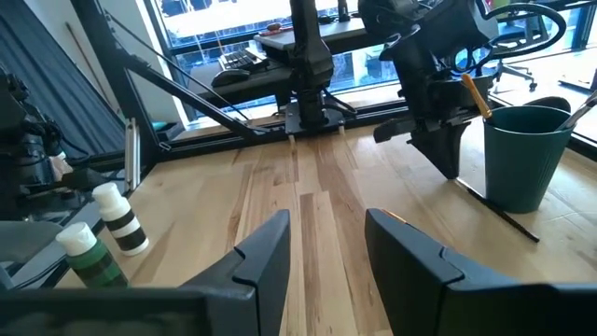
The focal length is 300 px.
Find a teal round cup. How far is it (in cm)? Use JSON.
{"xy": [525, 145], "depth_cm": 30.3}
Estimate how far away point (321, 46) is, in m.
0.577
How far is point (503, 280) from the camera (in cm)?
5.8
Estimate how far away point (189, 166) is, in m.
0.623
